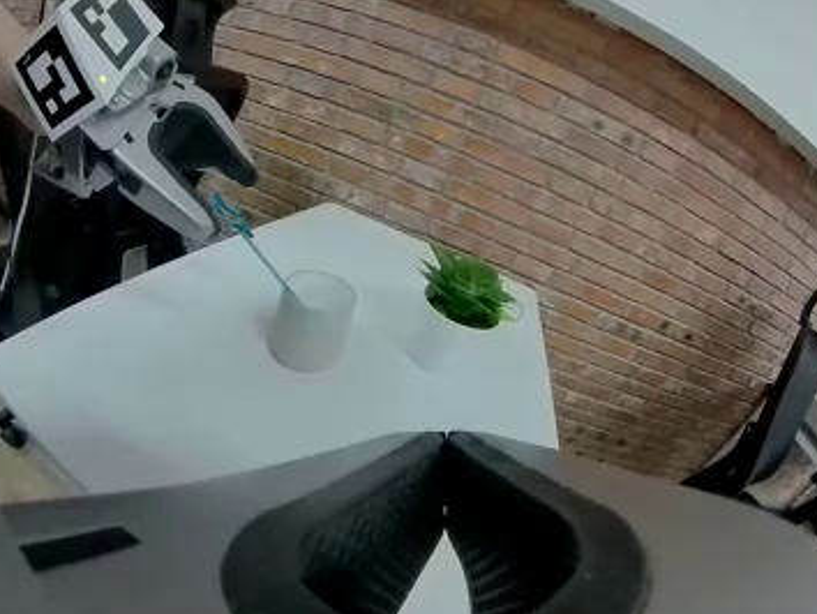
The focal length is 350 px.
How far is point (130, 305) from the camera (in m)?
0.342
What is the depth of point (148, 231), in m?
0.615
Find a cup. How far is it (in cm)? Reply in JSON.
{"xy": [308, 333], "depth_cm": 36.1}
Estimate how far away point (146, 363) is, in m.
0.293
